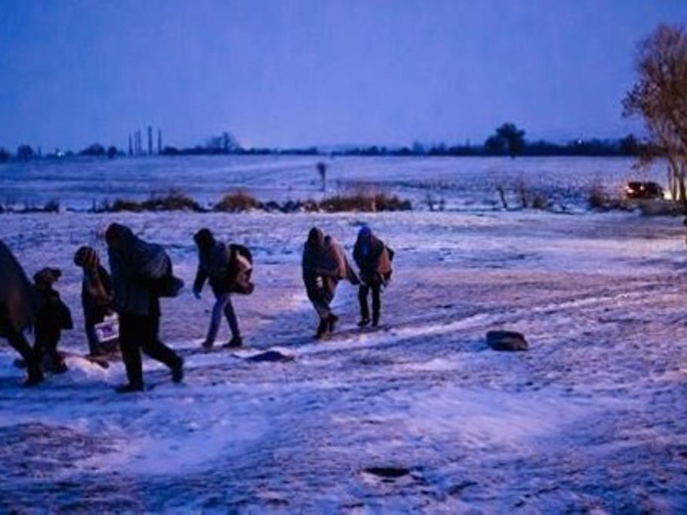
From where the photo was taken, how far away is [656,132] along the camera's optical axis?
45.6 meters

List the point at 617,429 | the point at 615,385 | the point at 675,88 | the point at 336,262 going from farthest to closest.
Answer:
1. the point at 675,88
2. the point at 336,262
3. the point at 615,385
4. the point at 617,429

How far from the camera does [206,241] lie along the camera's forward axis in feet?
36.4

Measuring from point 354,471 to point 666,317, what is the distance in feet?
27.9

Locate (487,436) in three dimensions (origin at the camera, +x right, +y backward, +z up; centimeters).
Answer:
(120, -718, -150)

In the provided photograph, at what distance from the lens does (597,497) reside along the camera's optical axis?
226 inches

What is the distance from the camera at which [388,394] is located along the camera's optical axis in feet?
28.2

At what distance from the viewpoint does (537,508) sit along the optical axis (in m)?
5.59

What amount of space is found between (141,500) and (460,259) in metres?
18.1

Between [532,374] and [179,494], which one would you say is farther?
[532,374]

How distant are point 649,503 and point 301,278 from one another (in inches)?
557

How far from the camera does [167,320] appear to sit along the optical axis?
13.8 meters

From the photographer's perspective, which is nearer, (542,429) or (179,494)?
(179,494)

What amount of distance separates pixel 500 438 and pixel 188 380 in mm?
3671

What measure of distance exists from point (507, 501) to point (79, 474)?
308cm

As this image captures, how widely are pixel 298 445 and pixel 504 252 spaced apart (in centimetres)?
1879

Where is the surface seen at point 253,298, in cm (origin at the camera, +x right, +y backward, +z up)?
(-171, -1631, -78)

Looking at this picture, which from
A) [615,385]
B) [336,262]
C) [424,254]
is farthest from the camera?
[424,254]

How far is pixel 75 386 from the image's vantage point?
8.99 m

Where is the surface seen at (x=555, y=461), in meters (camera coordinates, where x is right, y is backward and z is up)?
(1.61, -6.54, -1.56)

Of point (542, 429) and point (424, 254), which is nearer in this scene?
point (542, 429)

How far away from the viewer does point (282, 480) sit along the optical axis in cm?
612

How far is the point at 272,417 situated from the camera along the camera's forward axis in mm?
7846
